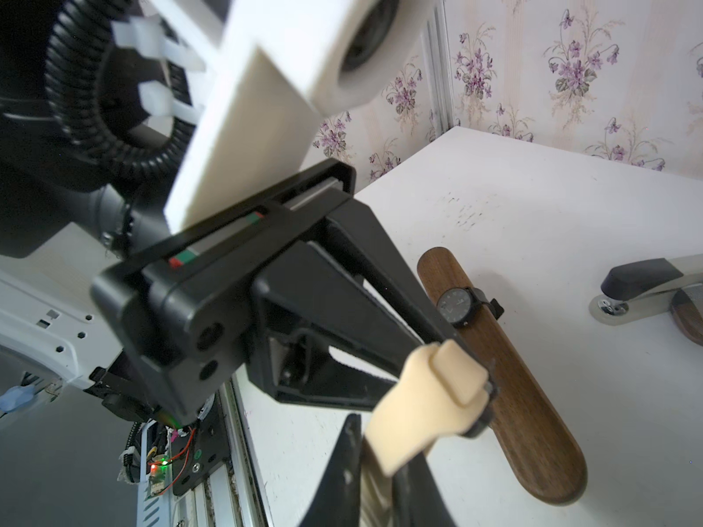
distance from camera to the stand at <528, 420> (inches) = 8.6
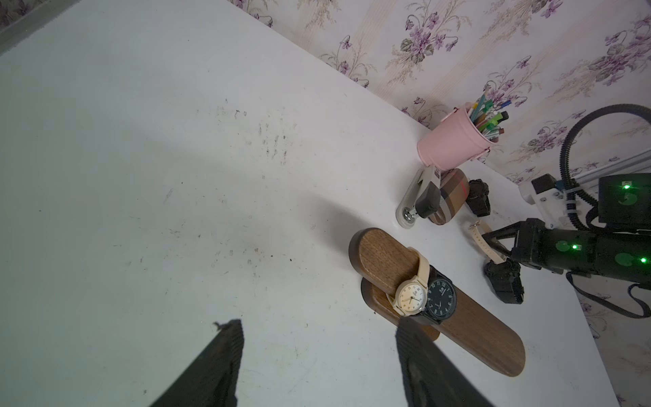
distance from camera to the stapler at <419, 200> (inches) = 14.4
